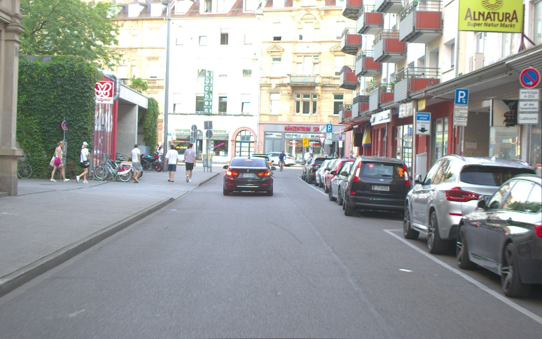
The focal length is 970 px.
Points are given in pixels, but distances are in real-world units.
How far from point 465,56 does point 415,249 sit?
2259 cm

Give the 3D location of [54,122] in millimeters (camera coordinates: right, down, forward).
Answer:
(-9619, -1925, 43392)

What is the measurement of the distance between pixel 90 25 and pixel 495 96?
3771 centimetres

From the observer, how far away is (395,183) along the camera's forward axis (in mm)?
24534

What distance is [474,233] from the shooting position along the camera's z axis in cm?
1382

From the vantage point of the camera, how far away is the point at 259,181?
1331 inches

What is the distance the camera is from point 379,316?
30.7 feet

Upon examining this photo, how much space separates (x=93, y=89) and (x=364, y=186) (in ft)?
70.7

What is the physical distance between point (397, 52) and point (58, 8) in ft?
65.2

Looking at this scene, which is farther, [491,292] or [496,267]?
[496,267]

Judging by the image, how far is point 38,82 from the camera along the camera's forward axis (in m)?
43.4

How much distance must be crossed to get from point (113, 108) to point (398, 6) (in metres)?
16.2

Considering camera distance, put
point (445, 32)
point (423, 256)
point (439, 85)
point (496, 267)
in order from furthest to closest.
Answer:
point (445, 32)
point (439, 85)
point (423, 256)
point (496, 267)

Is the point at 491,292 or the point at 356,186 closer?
the point at 491,292

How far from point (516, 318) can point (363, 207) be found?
15.1m

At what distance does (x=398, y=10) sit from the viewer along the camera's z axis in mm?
52949

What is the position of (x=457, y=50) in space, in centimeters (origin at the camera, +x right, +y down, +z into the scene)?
(791, -480, 4069)

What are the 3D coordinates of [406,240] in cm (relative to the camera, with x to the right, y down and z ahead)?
(266, 143, 1877)

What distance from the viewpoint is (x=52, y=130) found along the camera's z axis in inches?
1710

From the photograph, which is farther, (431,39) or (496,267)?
(431,39)

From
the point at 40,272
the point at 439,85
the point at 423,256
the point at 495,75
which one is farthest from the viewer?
the point at 439,85

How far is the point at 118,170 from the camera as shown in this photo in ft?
148

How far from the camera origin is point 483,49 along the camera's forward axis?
35908 mm
